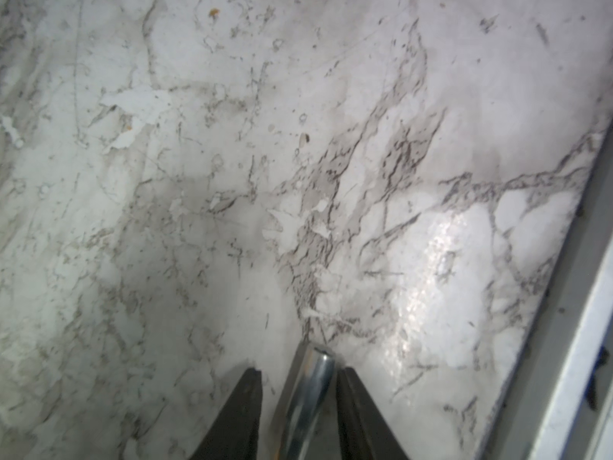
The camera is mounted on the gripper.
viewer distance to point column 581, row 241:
101 mm
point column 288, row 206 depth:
104 mm
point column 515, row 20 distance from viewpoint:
112 mm
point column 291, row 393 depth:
95 mm
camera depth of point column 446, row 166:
105 mm
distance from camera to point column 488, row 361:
96 mm
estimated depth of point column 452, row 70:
110 mm
